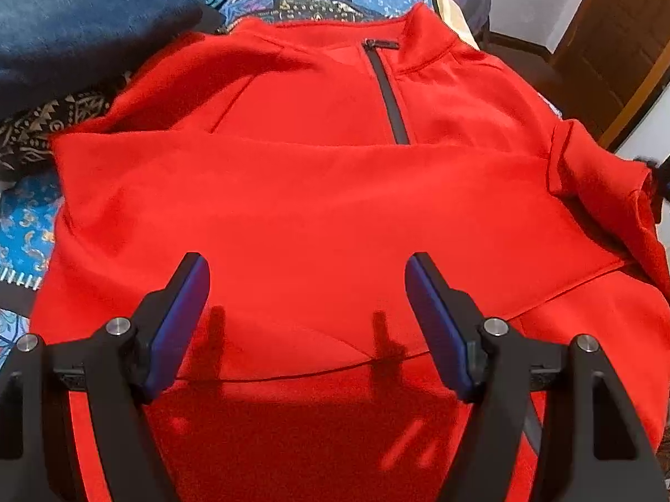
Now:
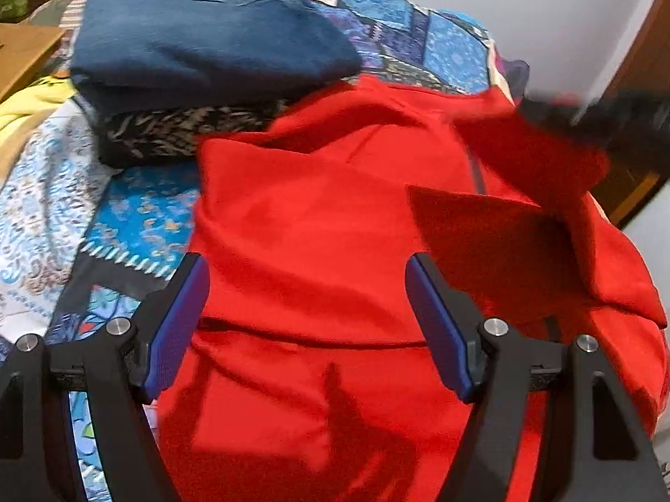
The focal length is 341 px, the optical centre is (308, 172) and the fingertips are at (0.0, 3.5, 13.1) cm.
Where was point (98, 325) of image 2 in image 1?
[3, 349]
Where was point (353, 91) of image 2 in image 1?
[201, 41]
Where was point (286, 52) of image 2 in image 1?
[108, 17]
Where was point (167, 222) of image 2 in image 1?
[44, 233]
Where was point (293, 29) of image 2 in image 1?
out of view
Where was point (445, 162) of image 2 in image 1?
[348, 107]
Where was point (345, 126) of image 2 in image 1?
[203, 87]
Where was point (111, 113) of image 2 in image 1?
out of view
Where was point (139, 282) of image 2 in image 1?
[29, 300]
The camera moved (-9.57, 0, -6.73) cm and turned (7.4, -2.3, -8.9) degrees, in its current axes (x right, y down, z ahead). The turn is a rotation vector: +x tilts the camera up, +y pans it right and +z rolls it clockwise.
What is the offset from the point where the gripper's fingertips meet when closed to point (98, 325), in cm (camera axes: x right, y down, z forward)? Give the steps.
Match in image 1: (3, 349)
Lens distortion: too large to triangulate
Depth ≈ 23.0 cm
Right of the camera ≈ -18.0 cm
Down from the camera ≈ 13.2 cm
From the fingertips = (right, down, depth) − fingertips = (-18.0, 13.2, 23.0) − (0.0, 3.5, 13.1) = (-18.0, 9.7, 9.9) cm
Is that point where the fingertips would close? no
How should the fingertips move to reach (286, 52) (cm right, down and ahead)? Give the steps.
Match in image 1: (108, 17)
Lens distortion: too large to triangulate
Depth ≈ 27.1 cm
Right of the camera ≈ -1.8 cm
Down from the camera ≈ -10.0 cm
From the fingertips = (right, down, depth) − fingertips = (-1.8, -10.0, 27.1) − (0.0, 3.5, 13.1) = (-1.8, -13.5, 14.0) cm
Is that point where the fingertips would close? no
